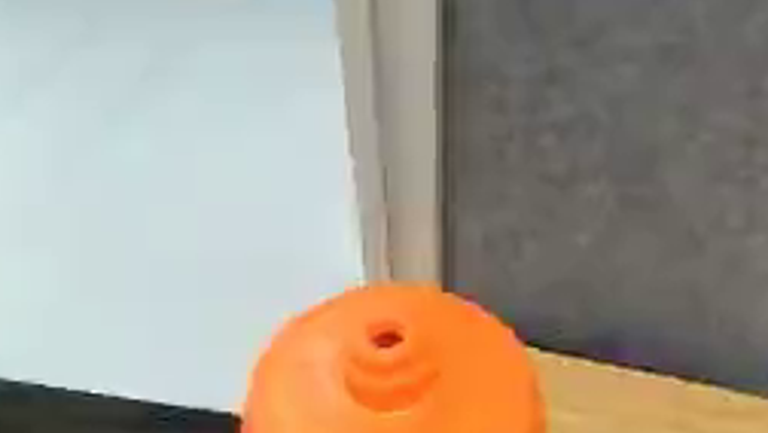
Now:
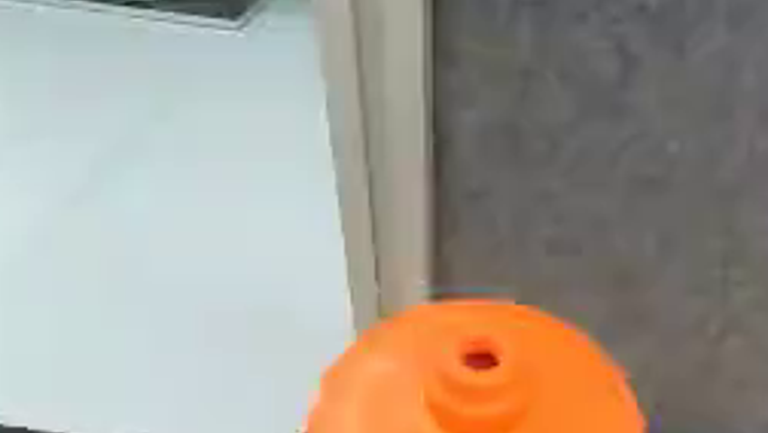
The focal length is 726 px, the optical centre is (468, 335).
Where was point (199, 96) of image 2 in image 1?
[199, 54]
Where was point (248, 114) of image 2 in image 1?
[248, 72]
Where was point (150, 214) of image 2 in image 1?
[150, 172]
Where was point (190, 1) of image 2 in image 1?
out of view
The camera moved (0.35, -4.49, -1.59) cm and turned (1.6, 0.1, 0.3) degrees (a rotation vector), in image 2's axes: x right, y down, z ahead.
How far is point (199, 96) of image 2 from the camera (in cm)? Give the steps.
In image 1: (199, 54)
Lens distortion: small
With the camera's turn undone = (199, 54) rotated by (-1.6, -0.1, -0.3) degrees = (199, 78)
Parallax in y = 78 - 96 = -18 px
Pixels from centre = 78 - 335 = -257 px
Depth = (focal length × move down - pixels from centre × move ahead) / parallax = (726 × (-4.49) - (-257) × (-1.59)) / (-18) = (-3259.74 - 408.63) / (-18) = -3668.37 / (-18) = 203.8 cm
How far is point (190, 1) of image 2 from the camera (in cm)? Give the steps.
In image 1: out of view, so can't triangulate
Depth ≈ 239.7 cm
